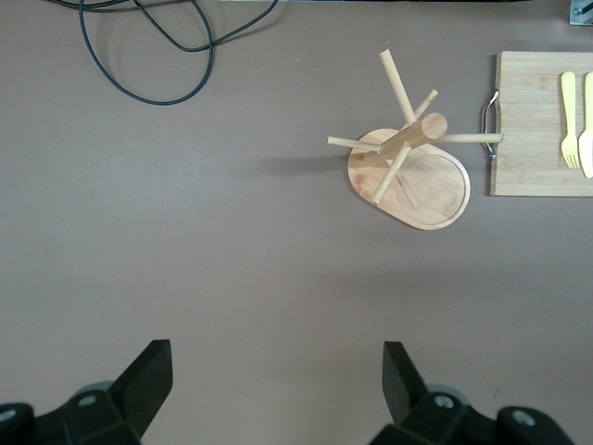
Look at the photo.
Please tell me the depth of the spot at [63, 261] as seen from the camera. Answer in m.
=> about 0.621 m
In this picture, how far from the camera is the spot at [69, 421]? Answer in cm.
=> about 9.8 cm
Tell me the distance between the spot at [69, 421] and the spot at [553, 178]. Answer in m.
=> about 0.725 m
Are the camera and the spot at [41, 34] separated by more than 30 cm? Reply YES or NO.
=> YES
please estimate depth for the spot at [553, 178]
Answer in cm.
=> about 60.8 cm
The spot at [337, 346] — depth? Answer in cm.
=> about 64.0 cm
